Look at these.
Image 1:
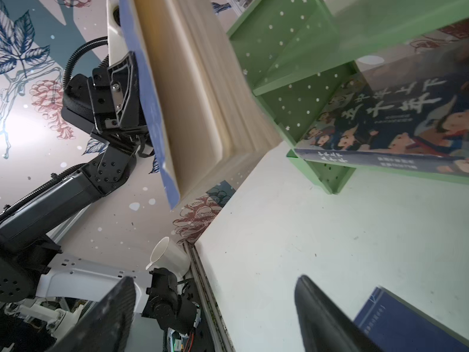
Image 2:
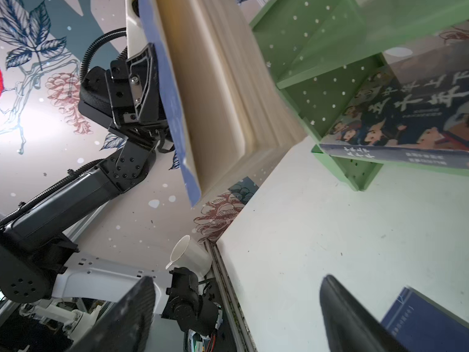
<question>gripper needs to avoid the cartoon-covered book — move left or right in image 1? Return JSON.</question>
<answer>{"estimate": "left"}</answer>
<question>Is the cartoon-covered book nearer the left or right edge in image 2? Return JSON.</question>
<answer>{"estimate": "right"}</answer>
